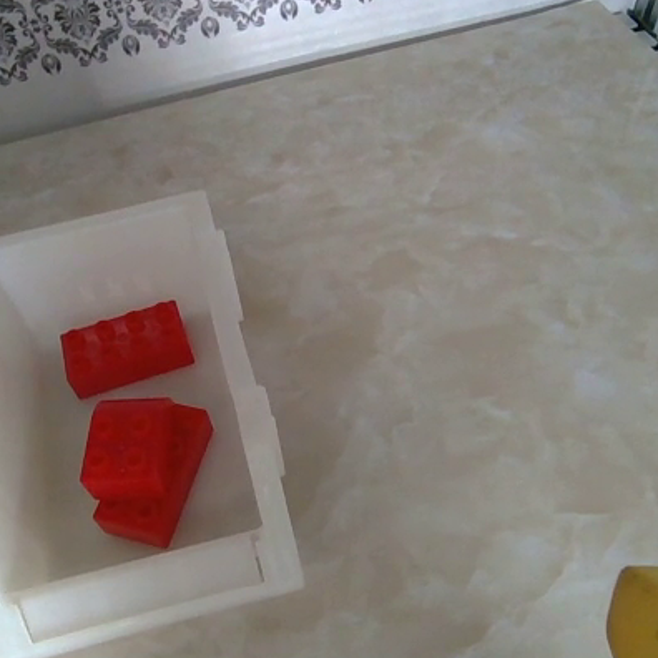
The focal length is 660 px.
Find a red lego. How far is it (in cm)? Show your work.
Location: (128, 348)
Edges: (65, 368), (184, 330)
Span in pixels = sqrt((184 - 65)^2 + (368 - 330)^2) = 125 px
Physical span: about 6.3 cm
Depth = focal length * physical span / span in pixels = 660 * 6.3 / 125 = 33.3 cm
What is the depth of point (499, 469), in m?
0.302
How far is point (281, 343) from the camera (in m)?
0.357
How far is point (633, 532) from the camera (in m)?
0.279
